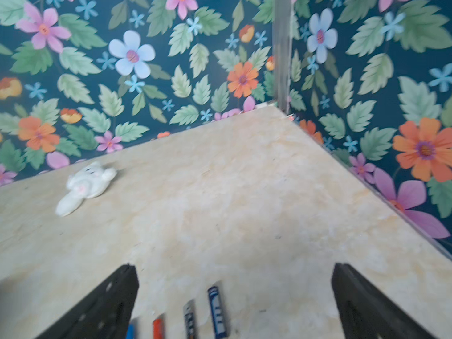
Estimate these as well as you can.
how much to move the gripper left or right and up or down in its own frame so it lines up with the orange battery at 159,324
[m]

Go 0.07 meters left and 0.17 meters down.

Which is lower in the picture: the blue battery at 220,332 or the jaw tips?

In the picture, the blue battery at 220,332 appears lower than the jaw tips.

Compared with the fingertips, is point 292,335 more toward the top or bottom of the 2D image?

Point 292,335 is closer to the bottom edge than the fingertips.

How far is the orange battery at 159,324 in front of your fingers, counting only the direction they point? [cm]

7 centimeters in the pointing direction.

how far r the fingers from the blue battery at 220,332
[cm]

That's about 17 centimeters.

